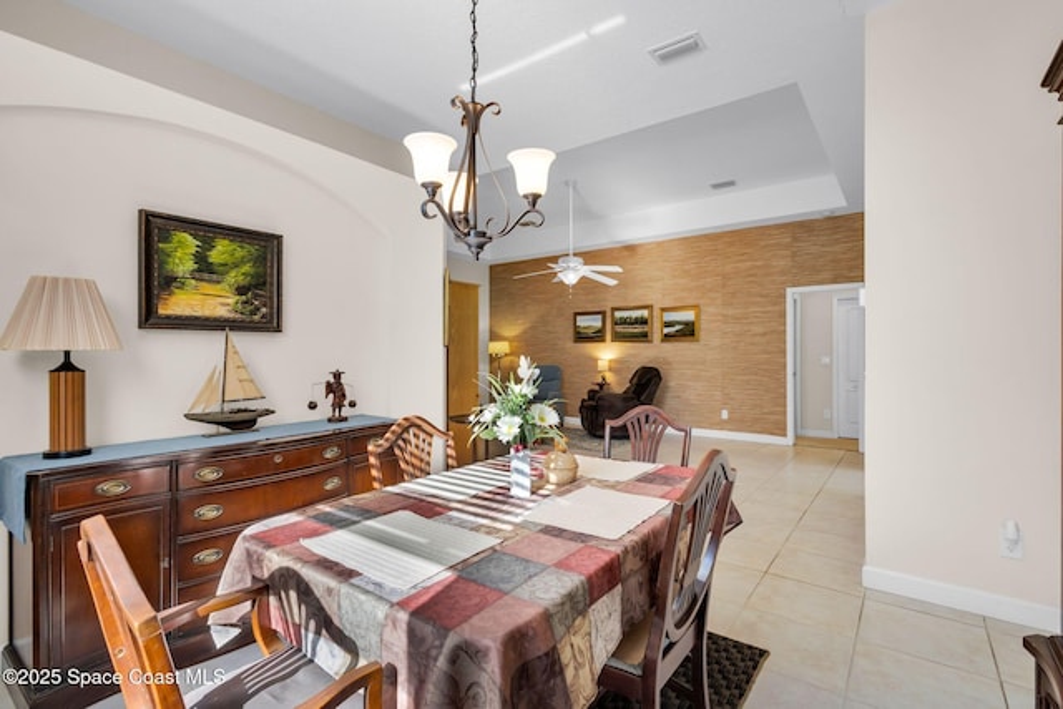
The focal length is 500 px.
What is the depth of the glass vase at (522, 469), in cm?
186.4
